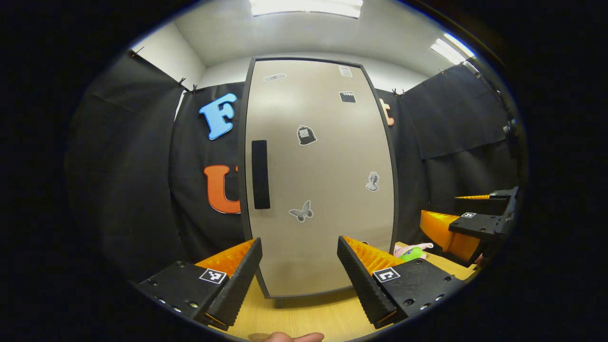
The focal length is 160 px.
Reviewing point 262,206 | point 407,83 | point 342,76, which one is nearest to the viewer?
point 262,206

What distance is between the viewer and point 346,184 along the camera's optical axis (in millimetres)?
320

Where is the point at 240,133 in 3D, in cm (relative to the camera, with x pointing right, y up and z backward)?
(-13.6, 9.7, -30.0)

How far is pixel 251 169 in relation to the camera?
294 millimetres

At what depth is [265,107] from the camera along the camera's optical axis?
1.035ft

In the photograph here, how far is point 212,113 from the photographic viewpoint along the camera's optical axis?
79.2 centimetres

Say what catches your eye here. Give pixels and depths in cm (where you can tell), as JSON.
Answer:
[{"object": "tall beige cabinet", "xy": [323, 190], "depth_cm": 31.2}, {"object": "dark vertical handle", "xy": [260, 175], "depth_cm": 27.8}, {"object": "table", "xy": [308, 318]}]

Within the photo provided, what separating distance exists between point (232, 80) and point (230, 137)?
61.8 cm

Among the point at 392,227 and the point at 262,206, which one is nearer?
the point at 262,206

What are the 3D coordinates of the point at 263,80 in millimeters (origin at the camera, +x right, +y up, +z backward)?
(-106, 277, -325)

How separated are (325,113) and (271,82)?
0.566 ft

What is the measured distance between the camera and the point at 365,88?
363 mm

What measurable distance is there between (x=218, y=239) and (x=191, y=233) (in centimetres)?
18.6

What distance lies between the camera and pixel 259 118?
0.311m

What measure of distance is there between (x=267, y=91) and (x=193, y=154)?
26.67 inches

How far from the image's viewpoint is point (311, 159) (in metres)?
0.316

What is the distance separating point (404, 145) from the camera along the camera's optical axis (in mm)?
832

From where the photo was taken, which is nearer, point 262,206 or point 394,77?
point 262,206
